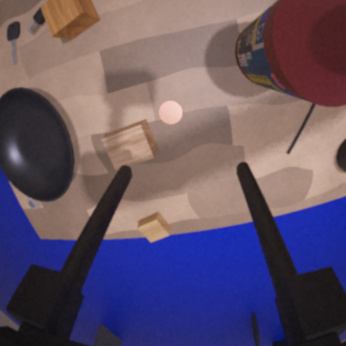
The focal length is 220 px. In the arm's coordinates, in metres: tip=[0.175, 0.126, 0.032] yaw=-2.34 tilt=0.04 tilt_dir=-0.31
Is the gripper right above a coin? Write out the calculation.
Coin: at (171, 112)
Going straight down, the gripper lands at: (188, 139)
Error right in the picture: about -0.015 m
Error up in the picture: about 0.029 m
Picture right, in the arm's axes = (cos(yaw), sin(yaw)) = (cos(-2.34), sin(-2.34)) = (-0.696, -0.718)
Picture up, in the arm's axes = (-sin(yaw), cos(yaw)) = (0.718, -0.696)
Move = error right * picture right + error up * picture up = -0.015 * (-0.696, -0.718) + 0.029 * (0.718, -0.696) = (0.031, -0.009) m
Goal = tip + move = (0.175, 0.126) + (0.031, -0.009) = (0.206, 0.117) m
Length of the move = sqrt(0.031^2 + (-0.009)^2) = 0.032 m
Lined up (within 0.02 m)? 0.032 >= 0.02, so no
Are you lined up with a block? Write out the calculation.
Block: at (131, 145)
Going straight down, the gripper lands at: (188, 139)
Error right in the picture: about -0.051 m
Error up in the picture: about 0.004 m
Picture right, in the arm's axes = (cos(yaw), sin(yaw)) = (cos(-2.34), sin(-2.34)) = (-0.696, -0.718)
Picture up, in the arm's axes = (-sin(yaw), cos(yaw)) = (0.718, -0.696)
Move = error right * picture right + error up * picture up = -0.051 * (-0.696, -0.718) + 0.004 * (0.718, -0.696) = (0.038, 0.034) m
Goal = tip + move = (0.175, 0.126) + (0.038, 0.034) = (0.213, 0.160) m
Length of the move = sqrt(0.038^2 + 0.034^2) = 0.051 m
Lined up (within 0.02 m)? 0.051 >= 0.02, so no
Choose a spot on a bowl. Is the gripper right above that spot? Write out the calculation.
Bowl: at (32, 145)
Going straight down, the gripper lands at: (188, 139)
Error right in the picture: about -0.195 m
Error up in the picture: about 0.000 m
Picture right, in the arm's axes = (cos(yaw), sin(yaw)) = (cos(-2.34), sin(-2.34)) = (-0.696, -0.718)
Picture up, in the arm's axes = (-sin(yaw), cos(yaw)) = (0.718, -0.696)
Move = error right * picture right + error up * picture up = -0.195 * (-0.696, -0.718) + 0.000 * (0.718, -0.696) = (0.136, 0.140) m
Goal = tip + move = (0.175, 0.126) + (0.136, 0.140) = (0.311, 0.266) m
Length of the move = sqrt(0.136^2 + 0.140^2) = 0.195 m
Lined up (within 0.02 m)? 0.195 >= 0.02, so no
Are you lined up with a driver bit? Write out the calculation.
Driver bit: at (301, 129)
Going straight down, the gripper lands at: (188, 139)
Error right in the picture: about 0.118 m
Error up in the picture: about 0.009 m
Picture right, in the arm's axes = (cos(yaw), sin(yaw)) = (cos(-2.34), sin(-2.34)) = (-0.696, -0.718)
Picture up, in the arm's axes = (-sin(yaw), cos(yaw)) = (0.718, -0.696)
Move = error right * picture right + error up * picture up = 0.118 * (-0.696, -0.718) + 0.009 * (0.718, -0.696) = (-0.076, -0.091) m
Goal = tip + move = (0.175, 0.126) + (-0.076, -0.091) = (0.099, 0.035) m
Length of the move = sqrt((-0.076)^2 + (-0.091)^2) = 0.119 m
Lined up (within 0.02 m)? 0.119 >= 0.02, so no
